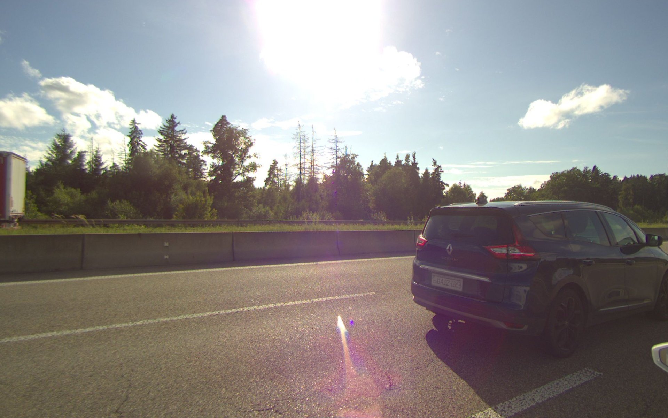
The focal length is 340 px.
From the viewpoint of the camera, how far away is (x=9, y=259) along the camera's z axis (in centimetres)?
750

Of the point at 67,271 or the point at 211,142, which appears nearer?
the point at 67,271

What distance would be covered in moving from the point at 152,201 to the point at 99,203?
7.43 metres

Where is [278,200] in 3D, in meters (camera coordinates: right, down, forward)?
(-10.77, -1.53, 66.12)

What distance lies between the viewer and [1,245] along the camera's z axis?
749 cm

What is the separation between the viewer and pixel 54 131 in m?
64.7

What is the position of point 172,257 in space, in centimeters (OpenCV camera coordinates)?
(-425, 123, 906)

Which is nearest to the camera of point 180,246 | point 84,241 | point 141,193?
point 84,241

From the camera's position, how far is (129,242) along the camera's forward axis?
8635mm

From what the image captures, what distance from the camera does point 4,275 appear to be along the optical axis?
696cm

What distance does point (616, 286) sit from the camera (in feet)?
14.1

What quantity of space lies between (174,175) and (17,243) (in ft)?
193

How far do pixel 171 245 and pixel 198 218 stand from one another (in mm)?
18186

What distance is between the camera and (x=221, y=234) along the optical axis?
982 cm

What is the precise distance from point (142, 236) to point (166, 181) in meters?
58.8

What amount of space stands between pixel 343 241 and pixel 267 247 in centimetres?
271

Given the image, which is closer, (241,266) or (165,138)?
(241,266)

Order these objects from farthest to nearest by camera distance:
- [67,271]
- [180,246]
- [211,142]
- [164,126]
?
1. [164,126]
2. [211,142]
3. [180,246]
4. [67,271]

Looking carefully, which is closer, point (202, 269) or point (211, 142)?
point (202, 269)

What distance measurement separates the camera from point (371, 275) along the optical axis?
2.50 m

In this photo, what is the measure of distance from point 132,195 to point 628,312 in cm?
6308

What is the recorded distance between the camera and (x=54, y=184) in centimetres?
1681

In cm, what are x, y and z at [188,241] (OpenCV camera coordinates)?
(-396, 85, 935)
